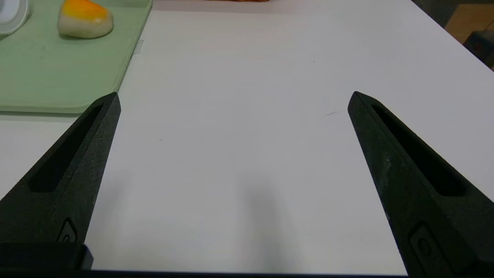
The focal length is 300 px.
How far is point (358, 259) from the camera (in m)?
0.176
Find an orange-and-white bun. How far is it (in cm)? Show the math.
Pixel: (86, 19)
Endpoints: (83, 37), (89, 0)
Apparent size = √((89 − 83)² + (37 − 0)²) = 37 px
True size ≈ 4.3 cm
Distance = focal length × true size / apparent size = 300 × 4.3 / 37 = 34.9 cm
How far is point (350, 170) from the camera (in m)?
0.224
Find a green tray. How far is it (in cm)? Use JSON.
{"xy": [32, 71], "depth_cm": 30.4}
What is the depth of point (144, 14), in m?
0.404
